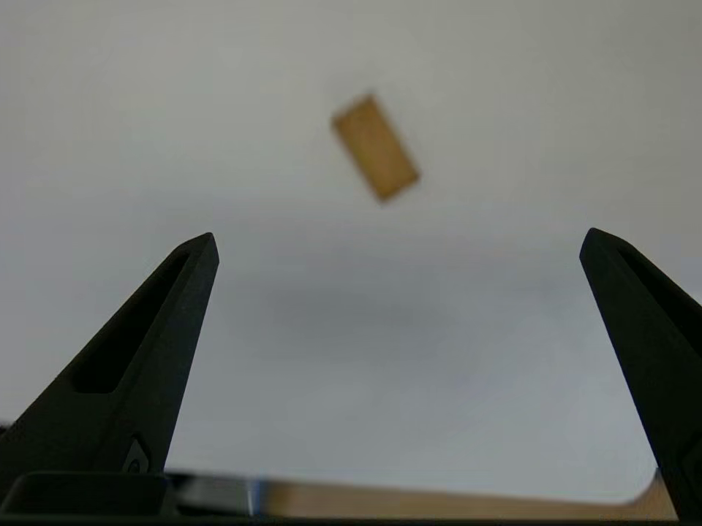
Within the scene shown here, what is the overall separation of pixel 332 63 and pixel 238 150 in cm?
9.1

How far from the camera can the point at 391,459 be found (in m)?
0.384

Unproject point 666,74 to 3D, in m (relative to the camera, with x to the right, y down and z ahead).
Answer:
(0.239, -0.143, 0.353)

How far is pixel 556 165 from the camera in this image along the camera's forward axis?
35.8 cm

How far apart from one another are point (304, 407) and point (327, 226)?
0.143 metres

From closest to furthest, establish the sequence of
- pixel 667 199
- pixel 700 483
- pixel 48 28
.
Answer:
pixel 700 483 → pixel 48 28 → pixel 667 199

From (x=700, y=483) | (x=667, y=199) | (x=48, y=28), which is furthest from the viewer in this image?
(x=667, y=199)

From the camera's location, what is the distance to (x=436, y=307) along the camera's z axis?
0.367m

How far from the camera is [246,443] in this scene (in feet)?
1.223

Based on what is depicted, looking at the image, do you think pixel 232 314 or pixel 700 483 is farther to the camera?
pixel 232 314

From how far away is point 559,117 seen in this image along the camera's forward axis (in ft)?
1.155

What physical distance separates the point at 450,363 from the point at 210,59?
28.8 cm

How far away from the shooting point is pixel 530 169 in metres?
0.356

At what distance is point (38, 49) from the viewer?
1.047ft

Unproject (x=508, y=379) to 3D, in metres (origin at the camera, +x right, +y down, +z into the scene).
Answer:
(0.128, 0.095, 0.381)

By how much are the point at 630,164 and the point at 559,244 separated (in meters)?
0.082

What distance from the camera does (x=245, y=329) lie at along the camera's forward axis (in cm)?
35.9

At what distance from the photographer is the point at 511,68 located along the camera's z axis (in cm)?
34.4

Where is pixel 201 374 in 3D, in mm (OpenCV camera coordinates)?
(-114, 85, 361)

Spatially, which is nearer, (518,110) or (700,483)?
(700,483)

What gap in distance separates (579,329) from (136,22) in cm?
40.1

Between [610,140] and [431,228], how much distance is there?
0.503 feet

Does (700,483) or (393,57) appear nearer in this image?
(700,483)
